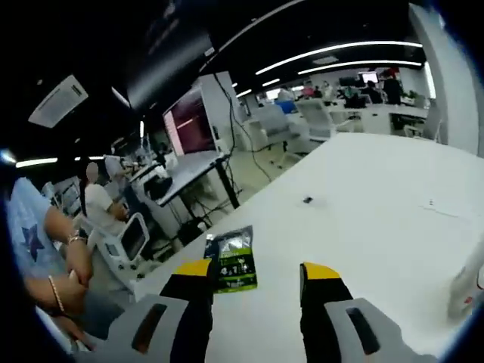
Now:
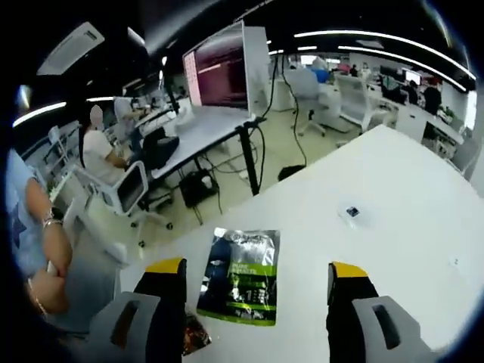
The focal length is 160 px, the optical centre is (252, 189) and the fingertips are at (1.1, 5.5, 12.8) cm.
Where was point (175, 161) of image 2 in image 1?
[172, 192]
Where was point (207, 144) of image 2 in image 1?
[193, 178]
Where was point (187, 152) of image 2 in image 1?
[180, 185]
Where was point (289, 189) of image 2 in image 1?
[260, 198]
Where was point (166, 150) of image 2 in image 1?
[162, 186]
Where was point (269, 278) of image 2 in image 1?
[247, 255]
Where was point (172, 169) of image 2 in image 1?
[168, 198]
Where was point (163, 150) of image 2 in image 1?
[160, 185]
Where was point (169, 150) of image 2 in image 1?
[165, 187]
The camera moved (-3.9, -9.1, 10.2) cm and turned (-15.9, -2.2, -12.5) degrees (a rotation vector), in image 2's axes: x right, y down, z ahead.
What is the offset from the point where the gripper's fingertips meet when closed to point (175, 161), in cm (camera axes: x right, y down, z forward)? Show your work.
In image 1: (172, 192)
Lens distortion: small
With the camera's turn undone = (172, 192) rotated by (15.9, 2.2, 12.5) degrees = (182, 130)
Disparity in y = 130 − 161 = -31 px
Pixels from centre = 130 − 189 = -59 px
Depth = (focal length × move down − pixels from centre × move ahead) ÷ disparity = (160 × (-9.1) − (-59) × 10.2) ÷ (-31) = (-1456 − (-601.8)) ÷ (-31) = -854.2 ÷ (-31) = 27.6 cm
Right of the camera ≈ -14.7 cm
Down from the camera ≈ -5.4 cm
From the fingertips = (right, down, depth) − fingertips = (-14.7, -5.4, 27.6) − (1.1, 5.5, 12.8) = (-15.8, -10.9, 14.8) cm
Would closing now pinch that exact spot? no
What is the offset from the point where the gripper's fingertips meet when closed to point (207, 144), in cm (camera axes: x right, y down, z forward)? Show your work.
In image 1: (193, 178)
Lens distortion: small
With the camera's turn undone = (193, 178) rotated by (15.9, 2.2, 12.5) degrees = (205, 119)
Disparity in y = 119 − 144 = -25 px
Pixels from centre = 119 − 189 = -70 px
Depth = (focal length × move down − pixels from centre × move ahead) ÷ disparity = (160 × (-9.1) − (-70) × 10.2) ÷ (-25) = (-1456 − (-714)) ÷ (-25) = -742 ÷ (-25) = 29.7 cm
Right of the camera ≈ -8.9 cm
Down from the camera ≈ -8.9 cm
From the fingertips = (right, down, depth) − fingertips = (-8.9, -8.9, 29.7) − (1.1, 5.5, 12.8) = (-10.0, -14.4, 16.9) cm
Would closing now pinch that exact spot? no
